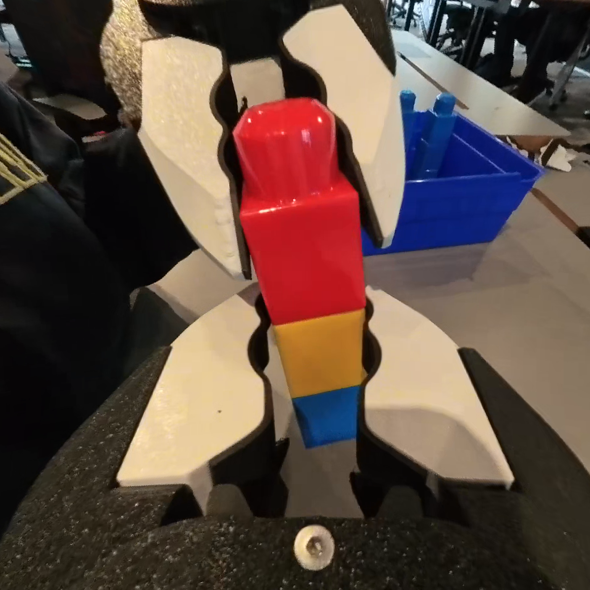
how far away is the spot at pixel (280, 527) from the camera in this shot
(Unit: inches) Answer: Around 1.9 in.
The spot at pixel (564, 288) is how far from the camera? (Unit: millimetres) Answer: The camera is 387 mm from the spot at pixel (564, 288).
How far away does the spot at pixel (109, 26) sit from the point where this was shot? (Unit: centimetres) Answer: Approximately 12.9 cm.
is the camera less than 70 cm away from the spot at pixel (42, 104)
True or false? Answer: False.
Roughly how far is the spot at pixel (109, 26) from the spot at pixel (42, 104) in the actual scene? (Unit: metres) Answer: About 1.067 m, straight-line.
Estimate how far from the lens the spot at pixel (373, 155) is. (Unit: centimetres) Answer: It's roughly 9.4 cm from the lens.
